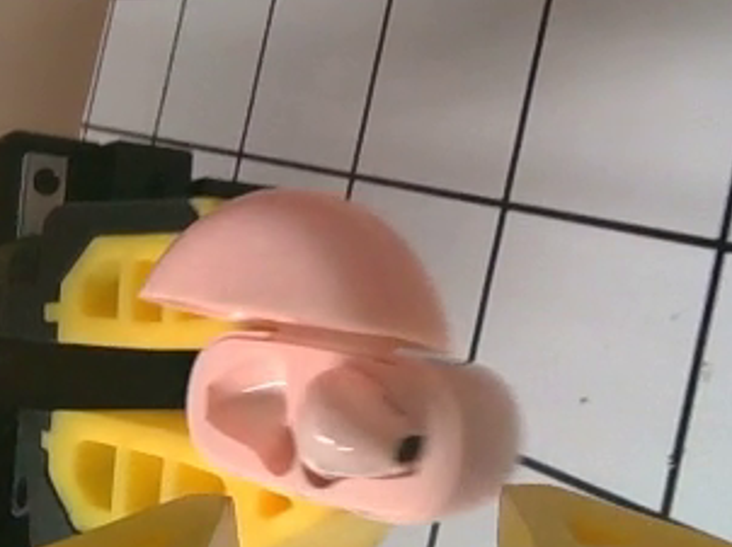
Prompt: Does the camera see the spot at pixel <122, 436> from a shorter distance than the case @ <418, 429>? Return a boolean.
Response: False

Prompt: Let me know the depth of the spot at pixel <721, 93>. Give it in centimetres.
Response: Looks like 34.9 centimetres.

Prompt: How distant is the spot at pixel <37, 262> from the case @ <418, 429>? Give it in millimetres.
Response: approx 96 millimetres

